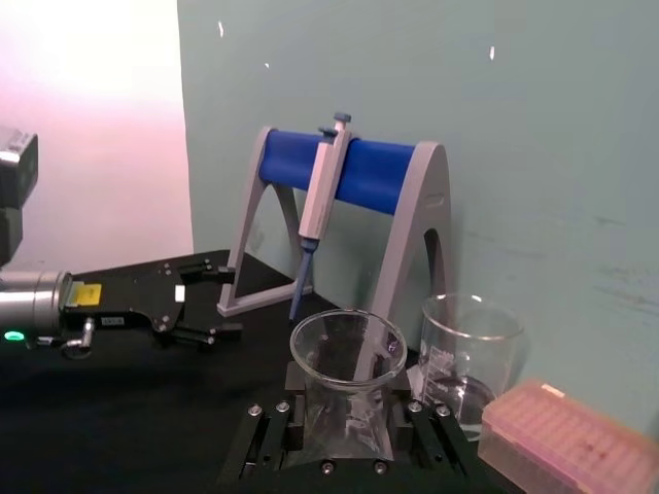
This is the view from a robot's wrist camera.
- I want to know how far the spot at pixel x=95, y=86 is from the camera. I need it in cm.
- 89.8 cm
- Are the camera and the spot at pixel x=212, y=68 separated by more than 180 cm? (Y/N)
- N
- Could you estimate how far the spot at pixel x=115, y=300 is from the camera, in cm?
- 35.6 cm
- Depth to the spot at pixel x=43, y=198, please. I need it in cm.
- 90.7 cm
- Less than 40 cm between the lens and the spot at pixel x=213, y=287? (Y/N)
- N
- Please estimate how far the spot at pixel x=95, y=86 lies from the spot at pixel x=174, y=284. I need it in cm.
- 74.7 cm
